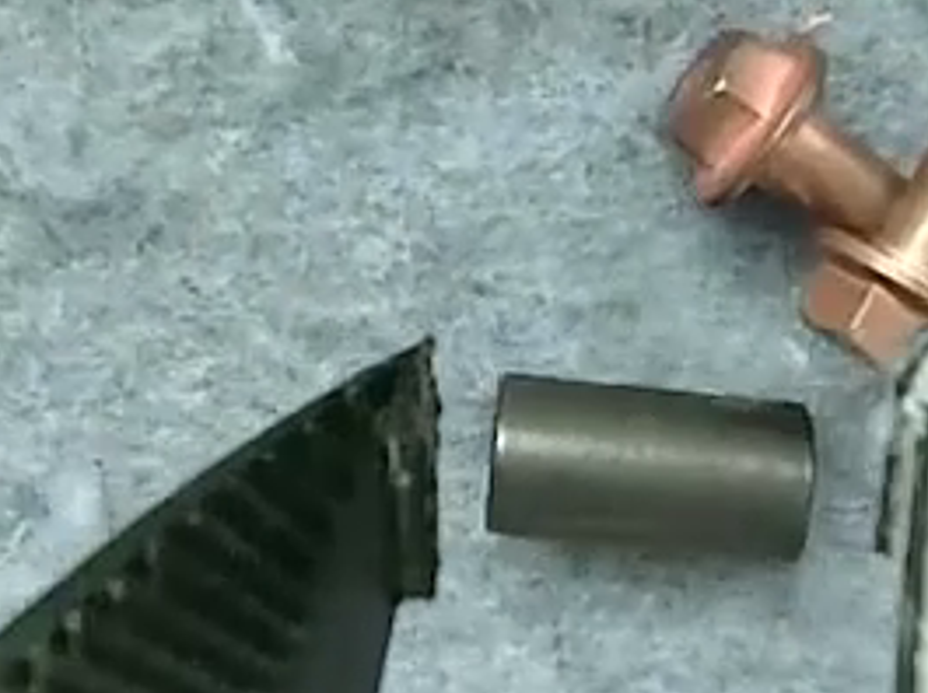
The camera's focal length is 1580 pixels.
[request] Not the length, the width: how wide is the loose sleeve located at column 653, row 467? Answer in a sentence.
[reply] The loose sleeve located at column 653, row 467 has a width of 17 millimeters.
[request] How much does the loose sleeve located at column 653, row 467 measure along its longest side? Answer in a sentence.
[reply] In the real world, the longest dimension of the loose sleeve located at column 653, row 467 is about 34 millimeters.
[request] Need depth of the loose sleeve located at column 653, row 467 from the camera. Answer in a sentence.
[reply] The z-distance from the camera to the loose sleeve located at column 653, row 467 is 167 millimeters.
